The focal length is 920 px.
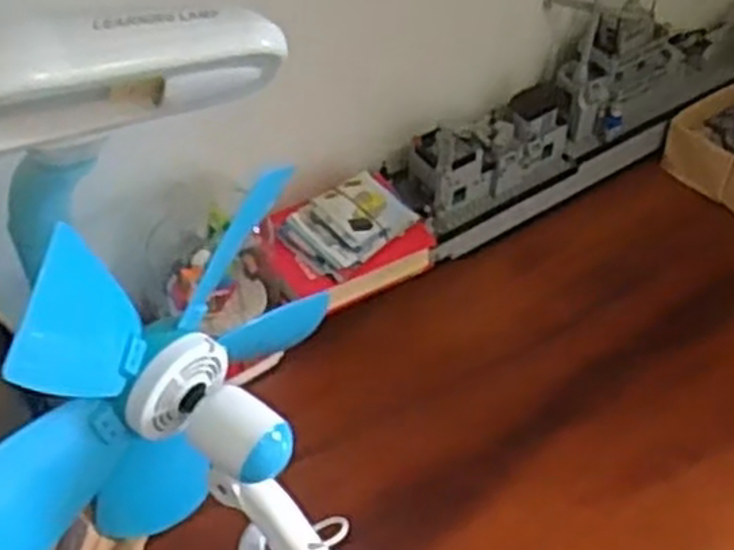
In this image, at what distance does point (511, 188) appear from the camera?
88.7cm

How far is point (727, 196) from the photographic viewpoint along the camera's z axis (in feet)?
3.08

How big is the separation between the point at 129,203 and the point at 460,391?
330 mm

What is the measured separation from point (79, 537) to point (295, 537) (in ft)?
0.50

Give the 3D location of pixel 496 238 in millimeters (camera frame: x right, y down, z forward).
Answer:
(129, -36, 912)

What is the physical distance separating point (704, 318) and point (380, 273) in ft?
1.00

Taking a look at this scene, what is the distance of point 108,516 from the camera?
66.0 centimetres

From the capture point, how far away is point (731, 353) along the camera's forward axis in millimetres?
806

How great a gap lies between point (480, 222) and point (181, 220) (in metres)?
0.30

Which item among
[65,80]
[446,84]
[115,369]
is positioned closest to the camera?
[65,80]

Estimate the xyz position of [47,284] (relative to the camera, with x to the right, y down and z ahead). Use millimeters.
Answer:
(-152, 5, 455)

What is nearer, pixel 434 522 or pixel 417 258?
pixel 434 522

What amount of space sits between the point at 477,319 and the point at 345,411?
154 millimetres

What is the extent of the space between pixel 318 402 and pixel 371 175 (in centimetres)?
20.8

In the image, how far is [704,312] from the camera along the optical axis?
0.83m

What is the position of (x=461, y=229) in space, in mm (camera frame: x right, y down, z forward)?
(91, -44, 882)

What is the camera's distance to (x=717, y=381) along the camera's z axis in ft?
2.60

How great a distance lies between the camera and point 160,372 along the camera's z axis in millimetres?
557

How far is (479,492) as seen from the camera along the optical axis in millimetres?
741

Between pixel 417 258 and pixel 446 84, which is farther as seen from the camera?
pixel 446 84

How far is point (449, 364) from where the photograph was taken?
848mm

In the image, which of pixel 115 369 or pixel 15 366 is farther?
pixel 115 369

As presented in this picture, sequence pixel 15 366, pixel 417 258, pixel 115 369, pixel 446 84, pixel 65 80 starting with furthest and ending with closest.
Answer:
pixel 446 84, pixel 417 258, pixel 115 369, pixel 15 366, pixel 65 80
